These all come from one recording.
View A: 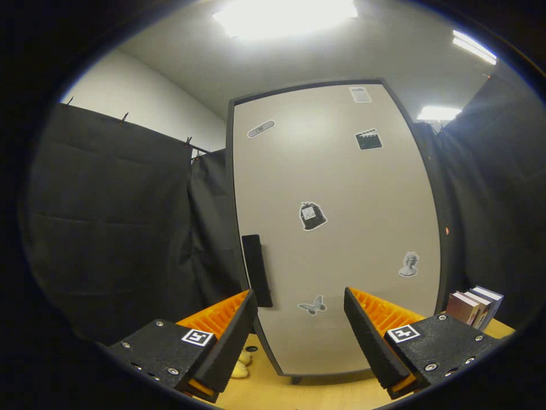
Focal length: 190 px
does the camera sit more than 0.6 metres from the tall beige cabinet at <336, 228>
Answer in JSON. {"answer": false}
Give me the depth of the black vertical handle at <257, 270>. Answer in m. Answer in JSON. {"answer_m": 0.285}
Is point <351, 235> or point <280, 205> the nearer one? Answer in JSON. {"answer": "point <351, 235>"}
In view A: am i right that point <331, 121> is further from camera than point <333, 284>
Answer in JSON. {"answer": true}
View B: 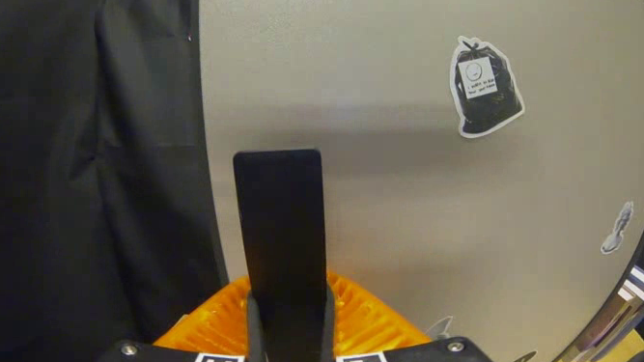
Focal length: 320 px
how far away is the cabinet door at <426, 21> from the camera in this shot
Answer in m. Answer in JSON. {"answer_m": 0.117}
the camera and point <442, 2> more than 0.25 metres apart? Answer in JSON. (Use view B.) {"answer": false}
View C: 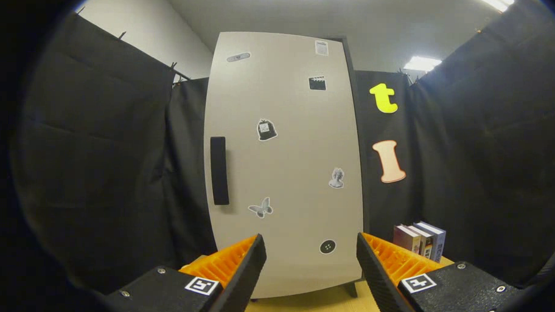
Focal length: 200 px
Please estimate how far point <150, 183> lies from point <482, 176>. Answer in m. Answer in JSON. {"answer_m": 1.928}
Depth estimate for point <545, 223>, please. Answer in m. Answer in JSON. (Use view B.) {"answer_m": 0.145}
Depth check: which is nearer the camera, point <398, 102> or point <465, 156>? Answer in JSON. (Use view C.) {"answer": "point <465, 156>"}
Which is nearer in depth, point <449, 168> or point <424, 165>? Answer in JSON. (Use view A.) {"answer": "point <424, 165>"}
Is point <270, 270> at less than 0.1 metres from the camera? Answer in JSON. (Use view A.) {"answer": false}
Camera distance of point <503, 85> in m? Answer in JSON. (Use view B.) {"answer_m": 0.127}
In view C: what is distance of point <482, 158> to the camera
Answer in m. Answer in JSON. {"answer_m": 0.709}
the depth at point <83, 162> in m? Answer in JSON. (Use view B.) {"answer_m": 0.674}
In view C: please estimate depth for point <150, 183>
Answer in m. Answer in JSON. {"answer_m": 0.947}
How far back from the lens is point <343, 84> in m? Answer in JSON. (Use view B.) {"answer_m": 0.125}
